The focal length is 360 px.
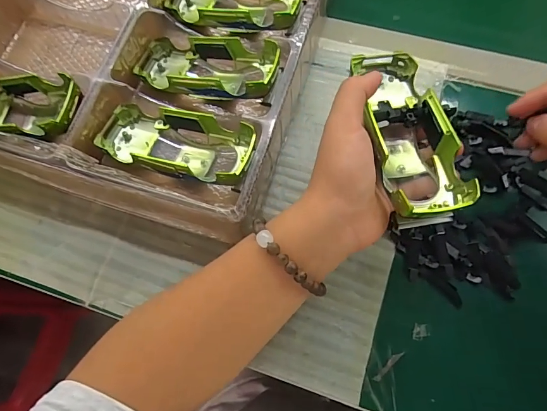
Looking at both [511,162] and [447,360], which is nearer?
[447,360]

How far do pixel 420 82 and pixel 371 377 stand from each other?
0.26 metres

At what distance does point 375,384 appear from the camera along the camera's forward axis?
275 millimetres

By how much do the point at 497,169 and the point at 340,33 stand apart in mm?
196

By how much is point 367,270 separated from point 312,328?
0.07 metres

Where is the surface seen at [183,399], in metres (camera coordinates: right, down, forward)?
(-0.059, 0.125, 0.236)

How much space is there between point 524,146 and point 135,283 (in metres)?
0.32

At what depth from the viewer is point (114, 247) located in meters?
0.30

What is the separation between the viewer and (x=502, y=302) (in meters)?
0.29

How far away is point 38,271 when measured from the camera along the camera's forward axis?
0.981ft

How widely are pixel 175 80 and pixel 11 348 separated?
99.2 centimetres

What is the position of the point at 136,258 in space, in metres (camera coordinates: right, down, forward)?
(-0.116, 0.044, 0.304)

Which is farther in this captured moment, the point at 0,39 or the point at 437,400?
the point at 0,39

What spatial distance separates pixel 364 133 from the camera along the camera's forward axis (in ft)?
0.76

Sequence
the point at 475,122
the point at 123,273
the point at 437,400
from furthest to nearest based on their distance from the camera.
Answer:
the point at 475,122 > the point at 123,273 > the point at 437,400

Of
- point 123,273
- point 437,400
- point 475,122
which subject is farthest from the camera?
point 475,122

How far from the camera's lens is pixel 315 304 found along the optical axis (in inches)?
11.40

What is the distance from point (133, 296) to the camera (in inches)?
11.47

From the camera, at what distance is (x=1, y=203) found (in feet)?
1.04

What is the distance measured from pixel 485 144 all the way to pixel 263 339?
0.25 meters

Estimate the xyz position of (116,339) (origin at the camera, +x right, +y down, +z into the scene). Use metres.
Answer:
(-0.104, 0.088, 0.238)

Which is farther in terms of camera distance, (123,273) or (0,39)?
(0,39)

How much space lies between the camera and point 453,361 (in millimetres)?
283
